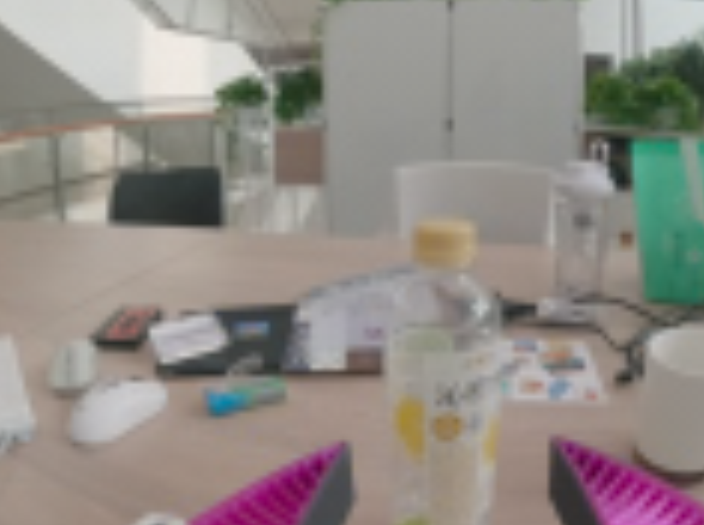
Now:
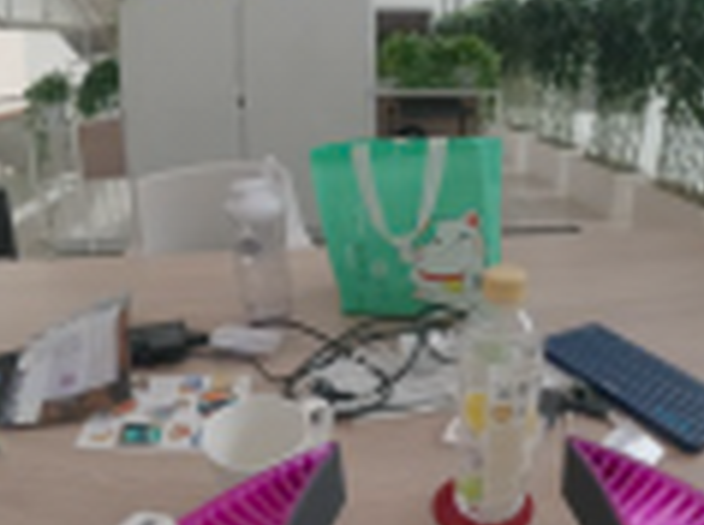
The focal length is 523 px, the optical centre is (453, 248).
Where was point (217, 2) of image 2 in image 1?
[428, 25]
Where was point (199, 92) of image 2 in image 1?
[406, 111]
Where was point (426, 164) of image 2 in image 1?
out of view
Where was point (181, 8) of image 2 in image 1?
[389, 28]
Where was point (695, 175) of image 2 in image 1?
out of view
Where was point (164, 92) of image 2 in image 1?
[369, 108]
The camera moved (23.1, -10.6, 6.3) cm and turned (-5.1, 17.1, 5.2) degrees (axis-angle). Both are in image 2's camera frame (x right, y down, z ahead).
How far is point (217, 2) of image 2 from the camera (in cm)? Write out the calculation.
In image 1: (428, 25)
Lens distortion: too large to triangulate
Estimated depth: about 254.1 cm
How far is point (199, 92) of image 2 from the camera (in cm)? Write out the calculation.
In image 1: (406, 111)
Lens distortion: too large to triangulate
Estimated depth: about 267.9 cm
